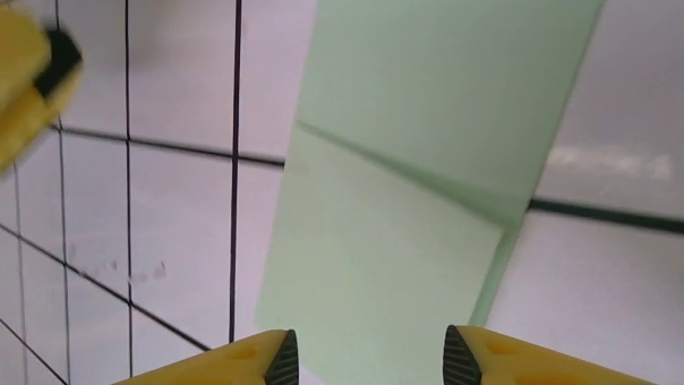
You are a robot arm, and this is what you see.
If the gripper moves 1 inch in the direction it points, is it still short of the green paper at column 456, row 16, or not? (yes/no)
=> Yes.
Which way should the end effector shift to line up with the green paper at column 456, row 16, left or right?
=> Right for the green paper at column 456, row 16.
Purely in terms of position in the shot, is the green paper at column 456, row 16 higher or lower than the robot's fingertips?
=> The green paper at column 456, row 16 is higher in the shot.
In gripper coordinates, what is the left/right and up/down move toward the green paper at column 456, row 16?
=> It's 26 mm right and 58 mm up in the gripper's frame.
